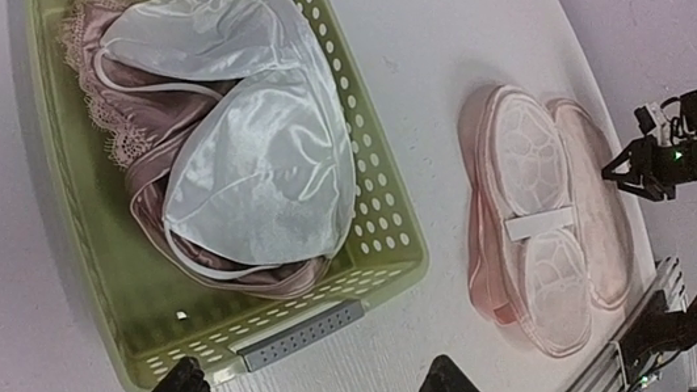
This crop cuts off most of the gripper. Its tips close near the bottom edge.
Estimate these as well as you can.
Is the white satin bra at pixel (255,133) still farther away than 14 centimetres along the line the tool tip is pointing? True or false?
True
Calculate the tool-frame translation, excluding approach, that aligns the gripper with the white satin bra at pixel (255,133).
1.6 inches to the left; 0.9 inches down
